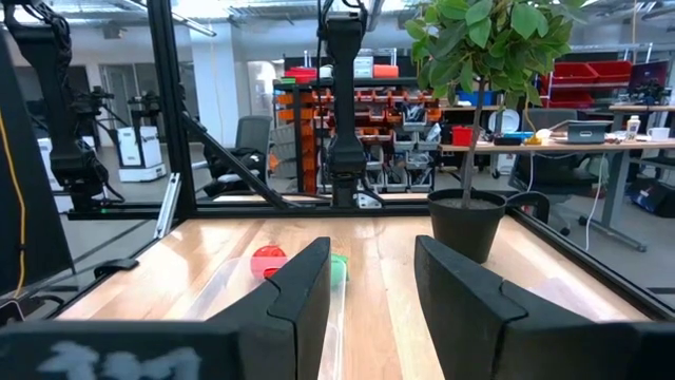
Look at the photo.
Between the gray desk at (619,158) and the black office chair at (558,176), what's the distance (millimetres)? 436 mm
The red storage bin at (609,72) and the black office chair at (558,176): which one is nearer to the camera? the black office chair
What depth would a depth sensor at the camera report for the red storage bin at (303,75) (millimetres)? 2565 mm
